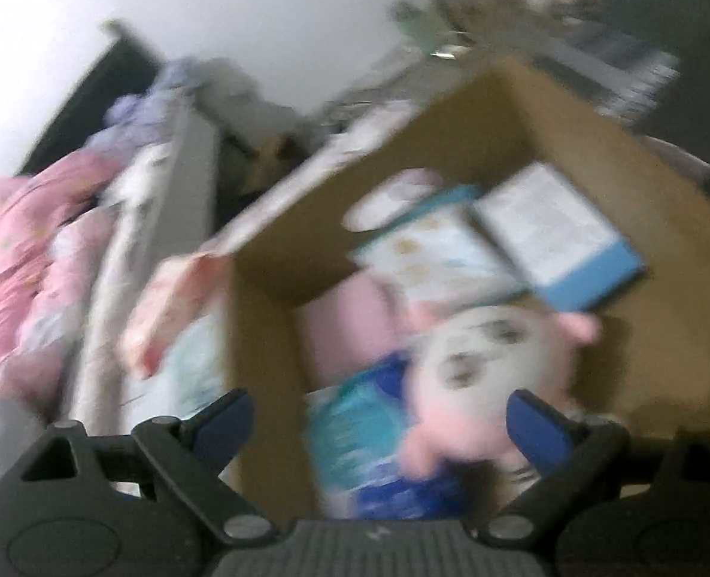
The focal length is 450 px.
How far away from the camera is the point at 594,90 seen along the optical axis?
0.412 m

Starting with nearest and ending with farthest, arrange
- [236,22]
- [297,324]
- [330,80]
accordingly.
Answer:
1. [297,324]
2. [236,22]
3. [330,80]

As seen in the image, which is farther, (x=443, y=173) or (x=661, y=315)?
(x=443, y=173)

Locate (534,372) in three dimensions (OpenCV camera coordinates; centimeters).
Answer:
(8.3, 3.9, 19.2)

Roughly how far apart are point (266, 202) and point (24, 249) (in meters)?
1.125

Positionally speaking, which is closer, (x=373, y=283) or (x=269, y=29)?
(x=373, y=283)

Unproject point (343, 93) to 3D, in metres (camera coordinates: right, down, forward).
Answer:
(-0.057, -0.859, 1.842)

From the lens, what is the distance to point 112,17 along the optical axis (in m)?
1.405

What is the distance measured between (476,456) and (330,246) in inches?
8.85

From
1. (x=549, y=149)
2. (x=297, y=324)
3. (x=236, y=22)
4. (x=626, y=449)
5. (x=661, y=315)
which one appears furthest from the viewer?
(x=236, y=22)

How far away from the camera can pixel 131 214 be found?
944 mm

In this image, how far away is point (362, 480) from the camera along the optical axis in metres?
0.238

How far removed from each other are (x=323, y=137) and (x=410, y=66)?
0.455 m

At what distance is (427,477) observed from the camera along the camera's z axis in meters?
0.218

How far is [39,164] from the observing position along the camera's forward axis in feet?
5.545

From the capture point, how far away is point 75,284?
0.875 metres

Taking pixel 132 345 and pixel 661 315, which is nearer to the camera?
pixel 661 315

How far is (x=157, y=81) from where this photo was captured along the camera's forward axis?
62.80 inches

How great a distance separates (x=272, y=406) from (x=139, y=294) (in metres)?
0.628

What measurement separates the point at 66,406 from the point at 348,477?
0.645 meters

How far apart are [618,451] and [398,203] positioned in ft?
0.955

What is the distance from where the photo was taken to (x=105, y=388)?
1.972 feet

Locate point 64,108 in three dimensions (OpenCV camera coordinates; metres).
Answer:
(-1.302, -0.796, 1.564)
